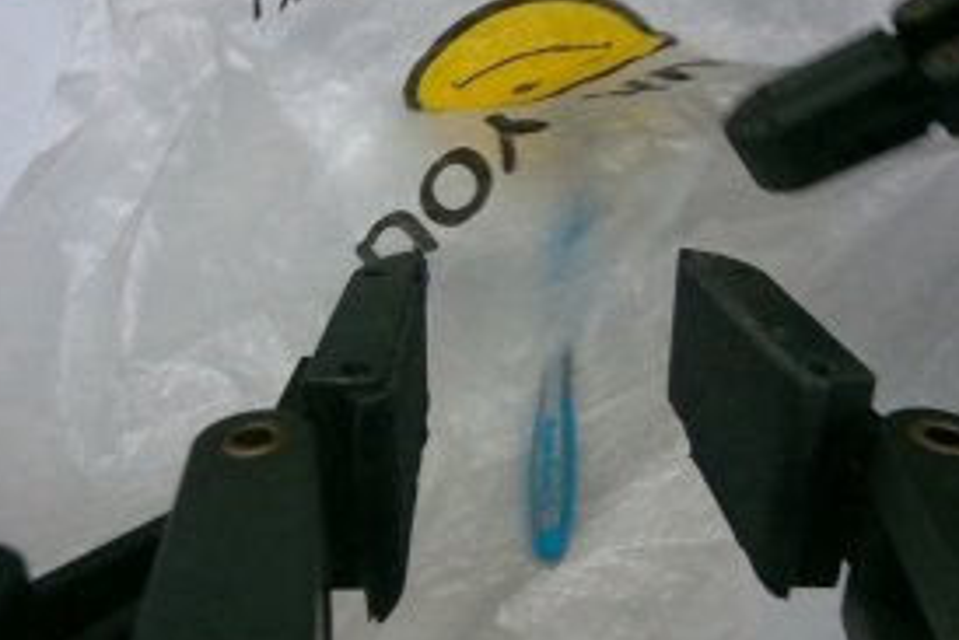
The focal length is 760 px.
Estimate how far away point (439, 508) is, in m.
0.22
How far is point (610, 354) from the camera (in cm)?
25.2
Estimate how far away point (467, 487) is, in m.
0.22
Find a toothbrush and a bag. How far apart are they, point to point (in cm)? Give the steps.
Toothbrush: at (554, 417), depth ≈ 23.8 cm
Bag: at (274, 103), depth ≈ 32.6 cm
Gap in the image plane ≈ 16.2 cm
Depth gap = 32.6 - 23.8 = 8.8 cm
Straight-line distance = √(gap in the image plane² + depth gap²) = √(16.2² + 8.8²) = 18.4 cm
